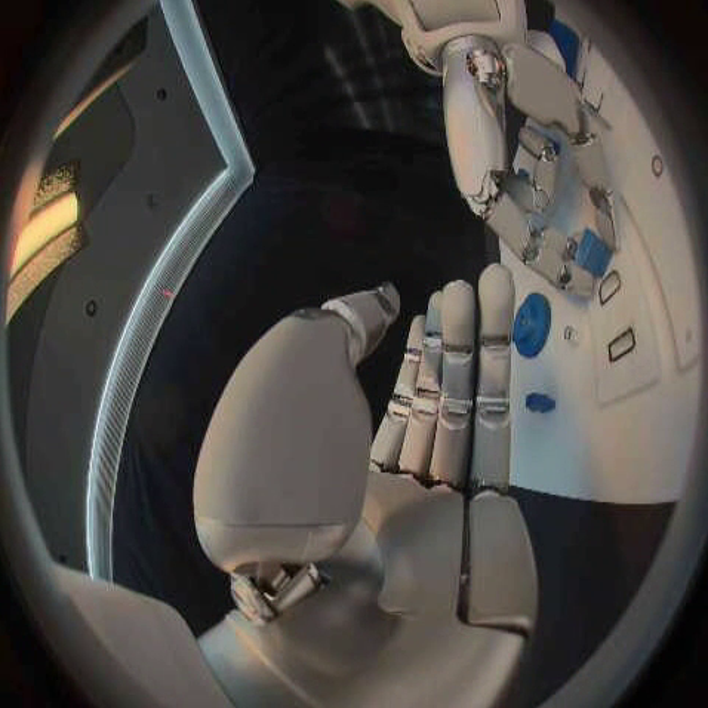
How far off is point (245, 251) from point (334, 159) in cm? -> 84.8 centimetres
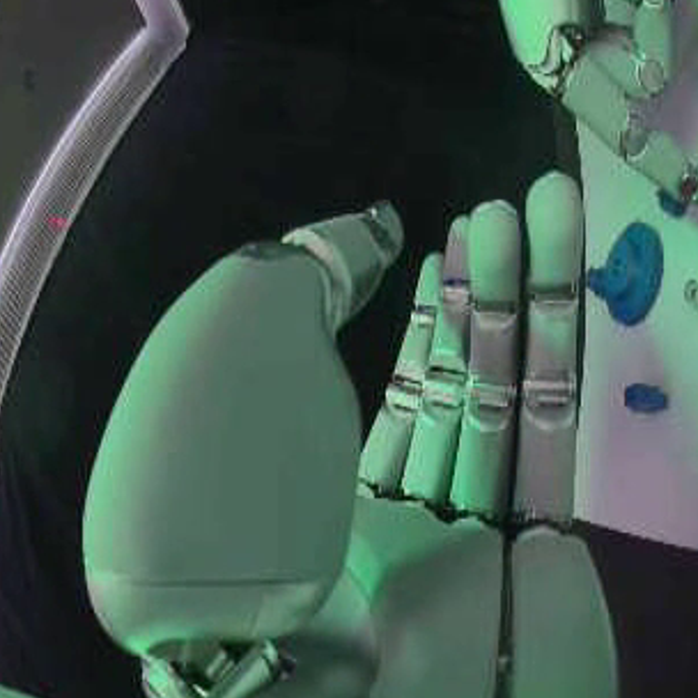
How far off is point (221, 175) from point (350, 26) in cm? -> 79.7 centimetres
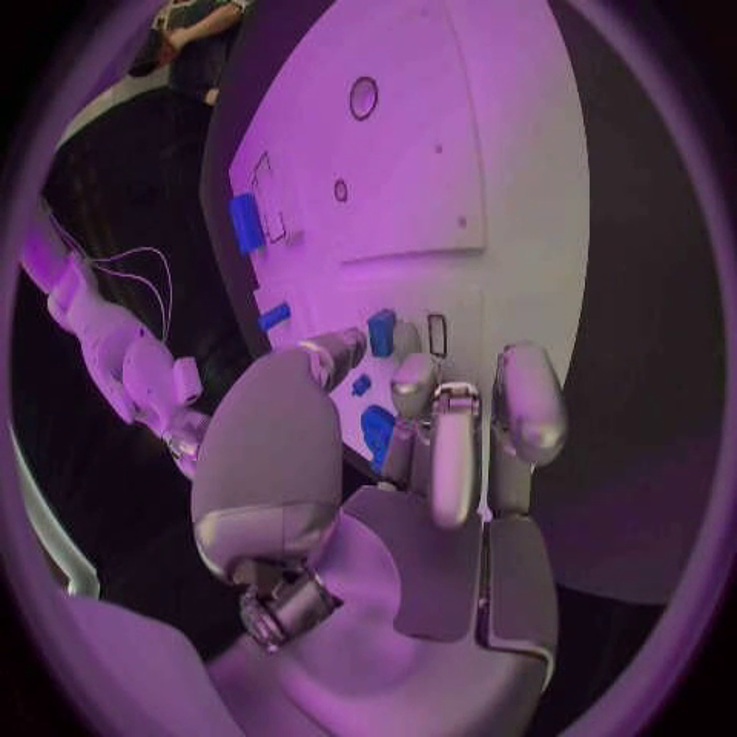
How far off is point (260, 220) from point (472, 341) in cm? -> 24.7 centimetres
